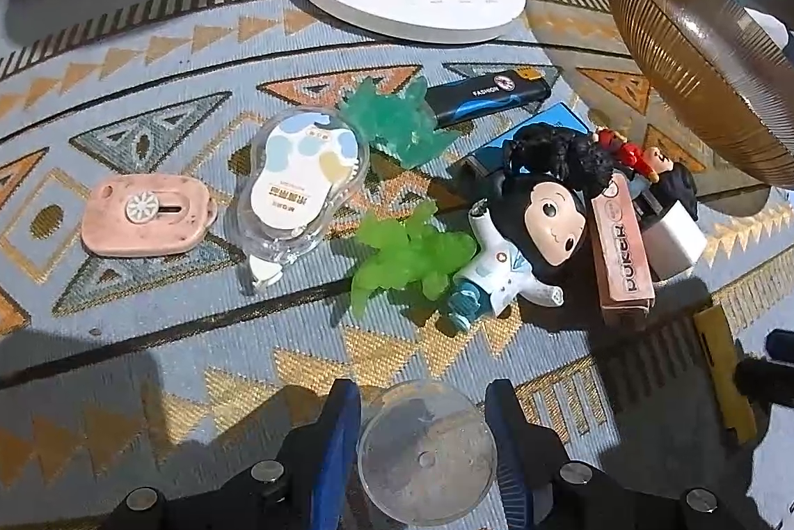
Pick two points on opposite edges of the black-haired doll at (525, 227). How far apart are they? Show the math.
Actual size ≈ 5.2 cm
Endpoints: (505, 308), (539, 173)
Size in the image = √((539 − 505)² + (308 − 173)²) = 139 px
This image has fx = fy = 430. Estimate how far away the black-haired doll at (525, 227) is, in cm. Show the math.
Depth = focal length × actual size / size in the image = 430 × 5.2 / 139 = 16.1 cm
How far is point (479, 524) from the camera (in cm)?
14.0
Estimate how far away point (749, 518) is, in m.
0.168
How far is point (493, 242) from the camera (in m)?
0.153
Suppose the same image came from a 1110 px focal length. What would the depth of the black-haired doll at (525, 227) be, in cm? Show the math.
Depth = focal length × actual size / size in the image = 1110 × 5.2 / 139 = 41.5 cm
